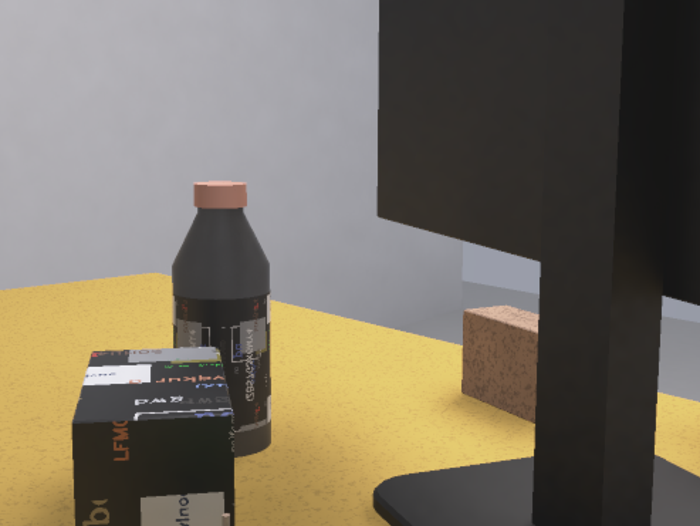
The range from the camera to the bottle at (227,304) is 585 mm.
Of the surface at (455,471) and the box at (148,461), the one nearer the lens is the box at (148,461).
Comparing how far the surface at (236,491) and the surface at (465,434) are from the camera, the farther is the surface at (465,434).
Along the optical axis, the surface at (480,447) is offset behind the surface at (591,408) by 189 mm.
